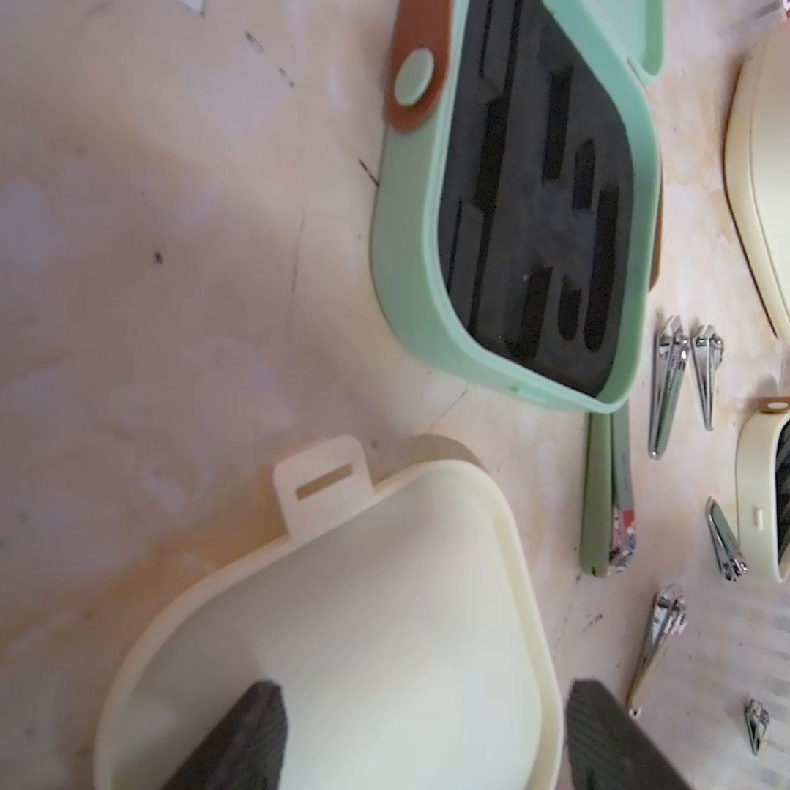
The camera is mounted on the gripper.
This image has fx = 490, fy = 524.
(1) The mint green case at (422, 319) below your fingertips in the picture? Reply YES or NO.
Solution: NO.
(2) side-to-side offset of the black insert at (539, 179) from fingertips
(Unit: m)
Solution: Right by 0.036 m.
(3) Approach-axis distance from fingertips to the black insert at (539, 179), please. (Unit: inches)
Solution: 3.9 in.
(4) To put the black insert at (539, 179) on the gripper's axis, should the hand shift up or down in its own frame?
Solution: Up.
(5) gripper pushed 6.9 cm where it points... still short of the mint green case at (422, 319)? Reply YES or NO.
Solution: NO.
